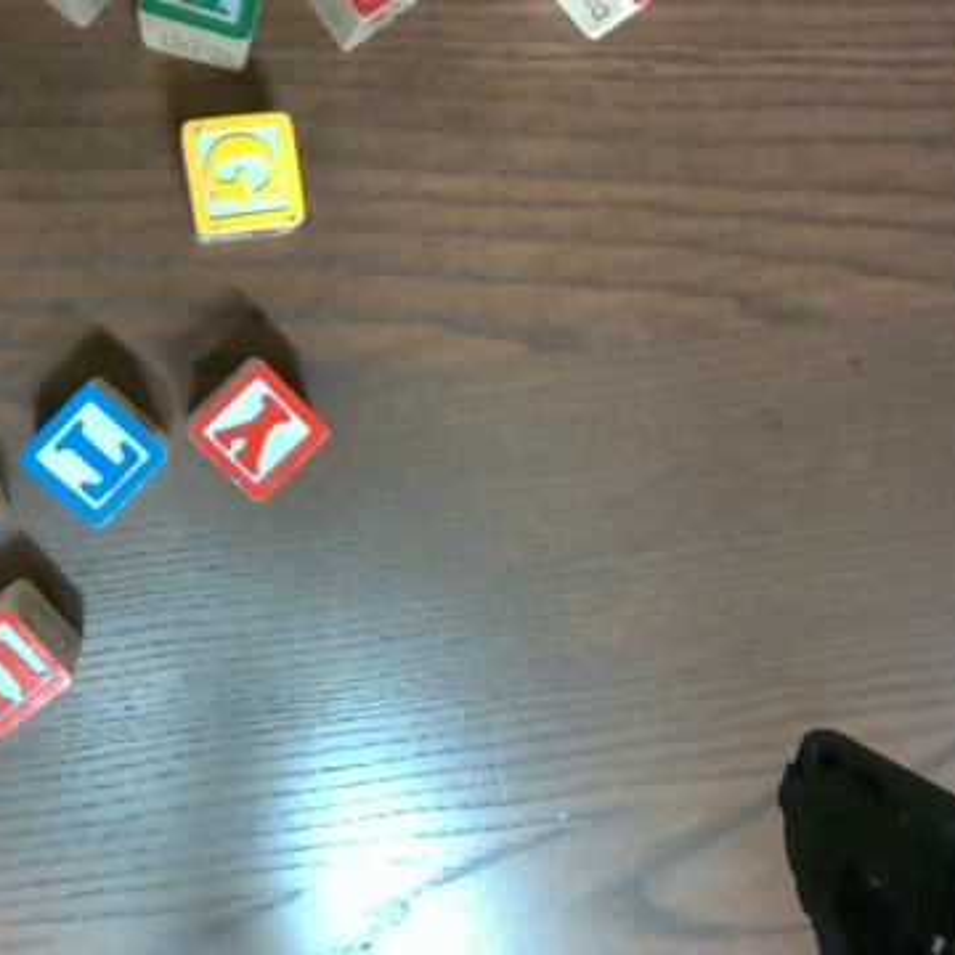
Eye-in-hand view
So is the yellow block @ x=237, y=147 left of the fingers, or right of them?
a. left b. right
a

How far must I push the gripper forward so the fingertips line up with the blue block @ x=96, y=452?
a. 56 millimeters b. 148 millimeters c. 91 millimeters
b

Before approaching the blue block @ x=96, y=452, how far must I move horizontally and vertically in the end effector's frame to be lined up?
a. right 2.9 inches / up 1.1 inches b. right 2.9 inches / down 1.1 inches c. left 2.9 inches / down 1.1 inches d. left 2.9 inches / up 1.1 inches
c

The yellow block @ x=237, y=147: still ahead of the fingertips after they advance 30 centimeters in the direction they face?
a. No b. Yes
a

